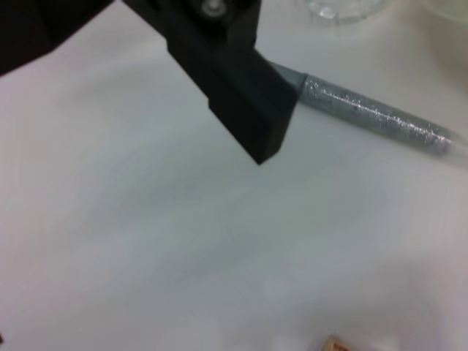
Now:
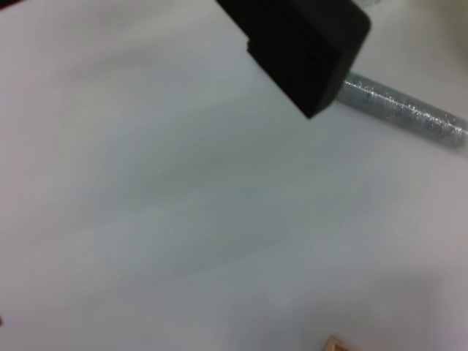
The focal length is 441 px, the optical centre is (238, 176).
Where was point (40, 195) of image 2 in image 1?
[50, 211]
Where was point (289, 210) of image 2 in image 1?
[283, 219]
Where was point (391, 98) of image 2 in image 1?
[377, 110]
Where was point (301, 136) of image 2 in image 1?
[294, 148]
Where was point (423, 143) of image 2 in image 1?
[409, 152]
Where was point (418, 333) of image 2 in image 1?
[407, 332]
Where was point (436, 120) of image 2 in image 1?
[420, 130]
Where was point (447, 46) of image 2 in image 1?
[431, 58]
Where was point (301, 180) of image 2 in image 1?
[295, 189]
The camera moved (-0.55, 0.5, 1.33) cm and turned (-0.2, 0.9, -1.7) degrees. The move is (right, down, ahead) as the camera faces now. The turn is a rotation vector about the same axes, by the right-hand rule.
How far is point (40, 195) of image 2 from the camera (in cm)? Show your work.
Match in image 1: (50, 211)
Lens distortion: small
Without the rotation = (50, 211) rotated by (0.2, -0.9, 1.7) degrees = (41, 204)
Disparity in y = 204 - 195 = 9 px, too small to triangulate
Depth ≈ 22.9 cm
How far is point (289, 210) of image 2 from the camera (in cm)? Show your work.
Match in image 1: (283, 219)
Lens distortion: small
Without the rotation = (283, 219) rotated by (0.2, -0.9, 1.7) degrees = (275, 219)
Disparity in x = 275 - 289 = -14 px
Pixels from centre = 275 - 238 = 37 px
Depth = (focal length × move right - pixels from centre × move ahead) / disparity = (441 × (-0.55) - 37 × 1.33) / (-14) = (-242.55 - 49.21) / (-14) = -291.76 / (-14) = 20.8 cm
